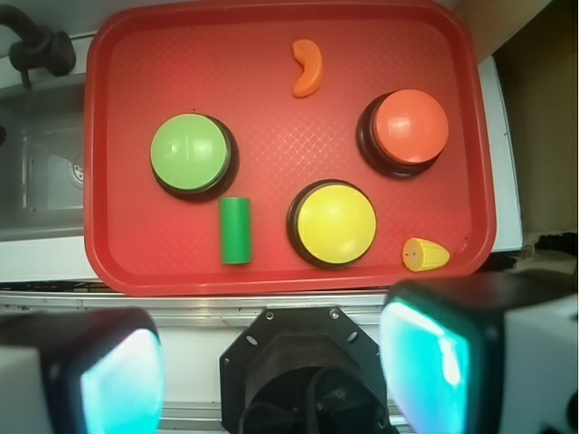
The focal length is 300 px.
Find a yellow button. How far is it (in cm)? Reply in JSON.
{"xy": [333, 224], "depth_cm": 27.3}
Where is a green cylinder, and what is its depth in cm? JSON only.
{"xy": [236, 230], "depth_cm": 28.0}
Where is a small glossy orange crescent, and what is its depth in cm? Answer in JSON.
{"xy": [308, 67], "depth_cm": 30.2}
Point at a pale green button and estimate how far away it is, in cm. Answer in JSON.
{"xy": [190, 155], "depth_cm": 28.1}
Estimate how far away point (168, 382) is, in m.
0.289
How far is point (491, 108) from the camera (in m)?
0.324
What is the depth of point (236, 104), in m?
0.309
